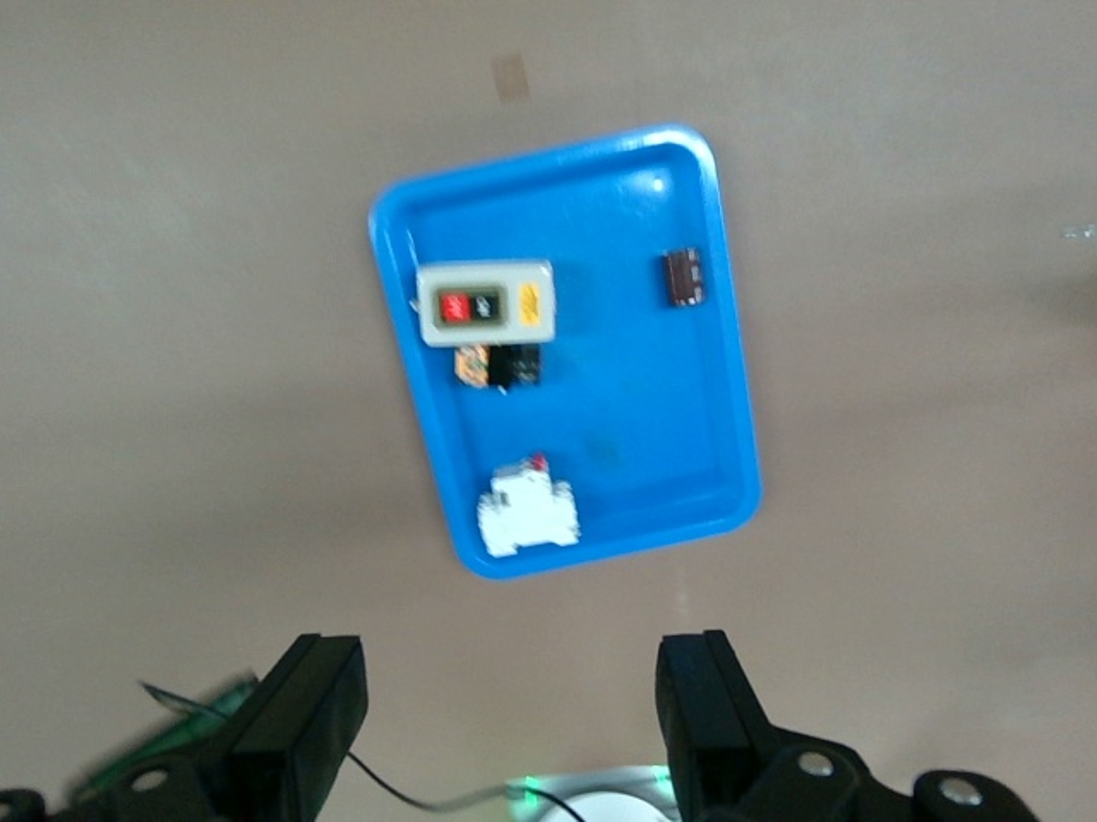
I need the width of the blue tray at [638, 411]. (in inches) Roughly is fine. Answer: 10 inches
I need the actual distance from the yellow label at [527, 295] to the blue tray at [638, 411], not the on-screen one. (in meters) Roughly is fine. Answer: 0.15 meters
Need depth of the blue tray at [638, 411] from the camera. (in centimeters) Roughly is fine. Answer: 57 centimeters
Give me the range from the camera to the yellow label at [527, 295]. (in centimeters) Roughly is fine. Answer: 49 centimeters
